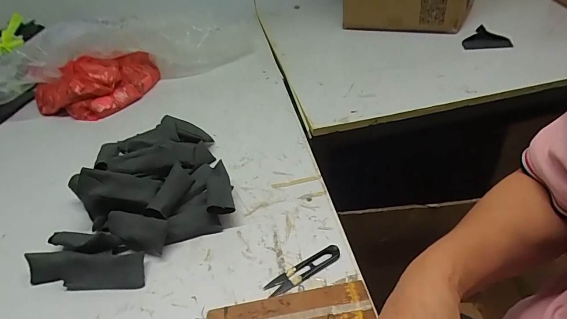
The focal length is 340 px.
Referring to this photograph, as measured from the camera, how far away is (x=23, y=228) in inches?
21.51

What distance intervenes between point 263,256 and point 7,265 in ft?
1.200

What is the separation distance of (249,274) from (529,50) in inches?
42.48

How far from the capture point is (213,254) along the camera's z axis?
17.91 inches

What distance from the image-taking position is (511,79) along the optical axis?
3.403 feet

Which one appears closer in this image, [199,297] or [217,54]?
[199,297]

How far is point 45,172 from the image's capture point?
2.201ft

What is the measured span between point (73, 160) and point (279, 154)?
1.355 ft

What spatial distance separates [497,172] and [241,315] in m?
0.802

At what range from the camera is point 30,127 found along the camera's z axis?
2.753 feet

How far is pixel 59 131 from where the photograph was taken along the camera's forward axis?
0.797 m

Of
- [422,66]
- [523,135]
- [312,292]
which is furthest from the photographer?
[422,66]

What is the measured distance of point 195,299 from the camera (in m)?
0.409

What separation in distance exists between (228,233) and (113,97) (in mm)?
554

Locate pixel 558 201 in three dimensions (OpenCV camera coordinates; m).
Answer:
(0.230, 0.035, 0.287)

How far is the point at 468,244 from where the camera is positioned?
0.258m

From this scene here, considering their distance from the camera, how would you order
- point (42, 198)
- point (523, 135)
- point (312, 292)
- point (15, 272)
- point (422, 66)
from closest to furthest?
1. point (312, 292)
2. point (15, 272)
3. point (42, 198)
4. point (523, 135)
5. point (422, 66)

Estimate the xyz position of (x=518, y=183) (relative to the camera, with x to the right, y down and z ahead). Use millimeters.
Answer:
(217, 22, 318)

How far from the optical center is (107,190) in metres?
0.488

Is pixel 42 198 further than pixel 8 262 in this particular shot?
Yes

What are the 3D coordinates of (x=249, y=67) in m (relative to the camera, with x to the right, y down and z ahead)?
(-0.093, -0.249, 0.938)

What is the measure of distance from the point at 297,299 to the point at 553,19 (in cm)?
115.9

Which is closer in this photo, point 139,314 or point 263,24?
point 139,314
